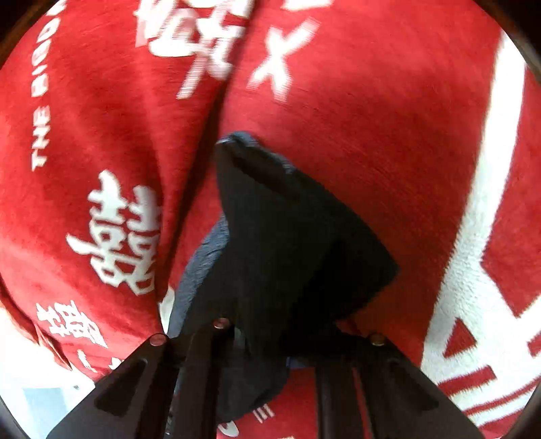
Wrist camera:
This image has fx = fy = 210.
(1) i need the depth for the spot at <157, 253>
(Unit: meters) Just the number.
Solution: 0.251
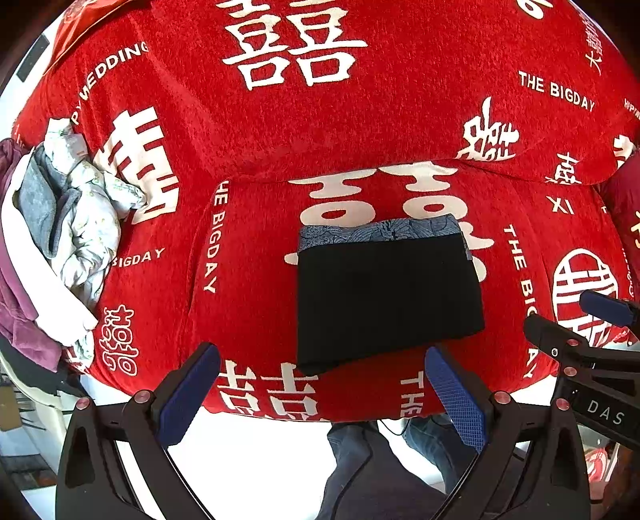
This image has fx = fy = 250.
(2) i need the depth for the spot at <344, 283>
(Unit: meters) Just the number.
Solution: 0.348
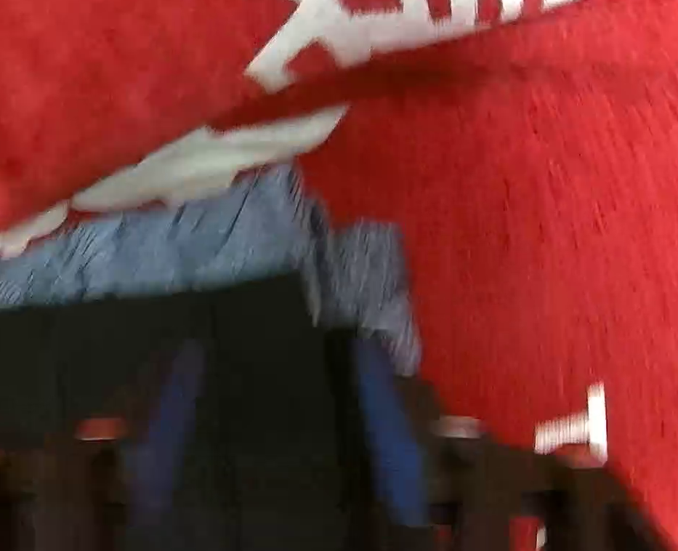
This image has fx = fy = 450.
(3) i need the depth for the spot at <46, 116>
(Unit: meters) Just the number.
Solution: 0.183
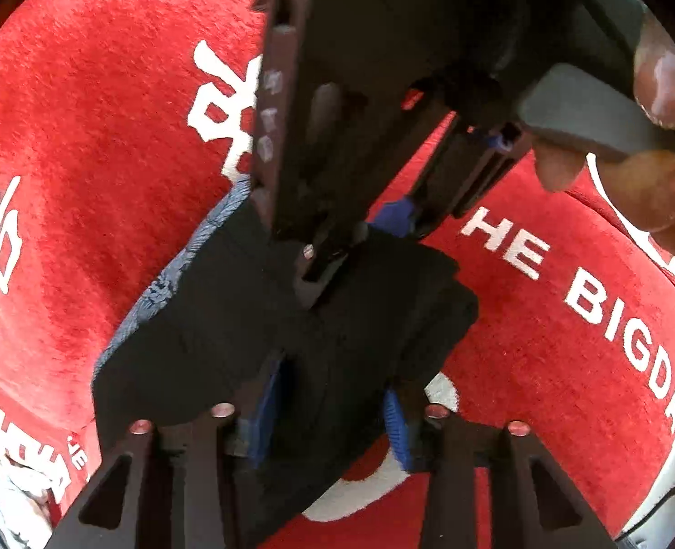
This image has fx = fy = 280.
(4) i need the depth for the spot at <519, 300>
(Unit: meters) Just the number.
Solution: 0.151
